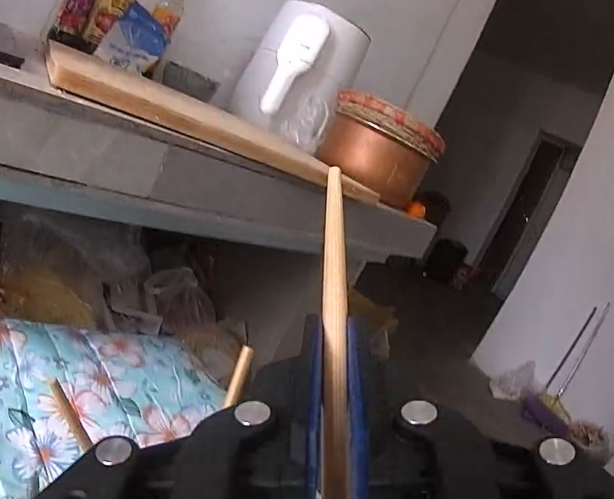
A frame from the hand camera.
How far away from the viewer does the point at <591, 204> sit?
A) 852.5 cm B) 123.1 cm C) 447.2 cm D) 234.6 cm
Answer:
D
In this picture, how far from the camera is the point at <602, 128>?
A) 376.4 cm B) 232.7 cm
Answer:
B
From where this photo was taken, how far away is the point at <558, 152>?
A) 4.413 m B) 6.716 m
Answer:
A
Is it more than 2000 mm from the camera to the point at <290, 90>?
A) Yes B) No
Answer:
B
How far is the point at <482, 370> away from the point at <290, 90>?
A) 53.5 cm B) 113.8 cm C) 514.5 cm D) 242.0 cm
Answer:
D
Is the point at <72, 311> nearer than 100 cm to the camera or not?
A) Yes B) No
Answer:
A
